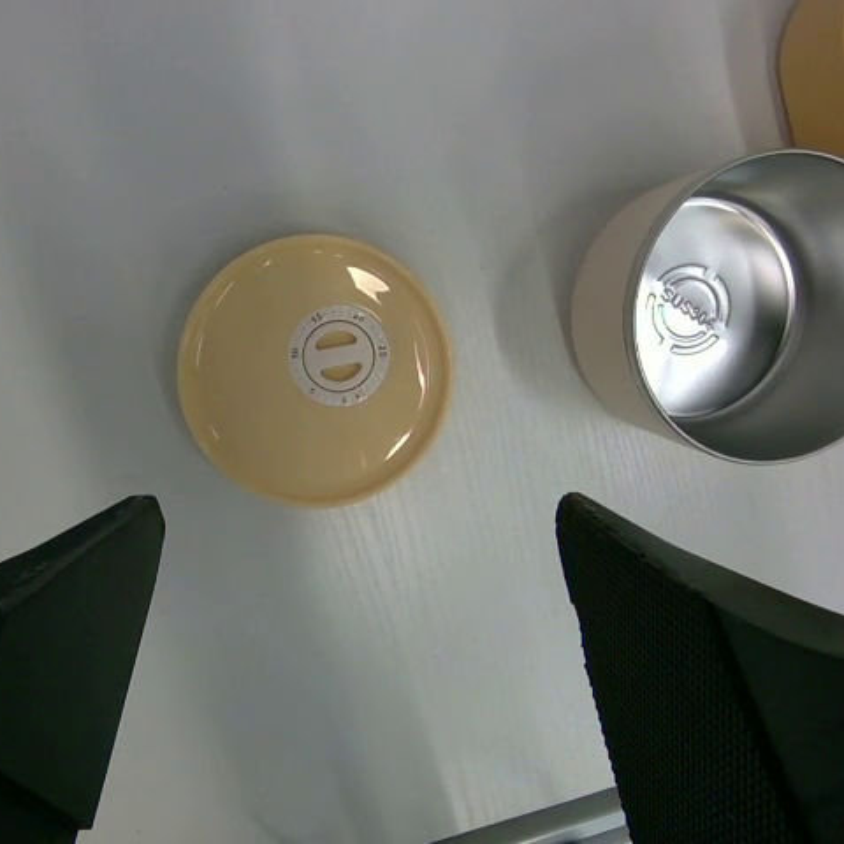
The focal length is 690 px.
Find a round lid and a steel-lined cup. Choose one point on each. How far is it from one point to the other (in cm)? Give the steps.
Round lid: at (313, 350), depth ~ 28.6 cm
Steel-lined cup: at (739, 294), depth ~ 30.8 cm
Difference across the image ~ 19.3 cm
Depth difference = 30.8 - 28.6 = 2.2 cm
Distance = sqrt(difference across the image**2 + depth difference**2) = sqrt(19.3**2 + 2.2**2) = 19.4 cm
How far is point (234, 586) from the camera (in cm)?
30.9
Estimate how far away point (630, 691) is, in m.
0.11
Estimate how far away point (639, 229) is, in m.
0.26
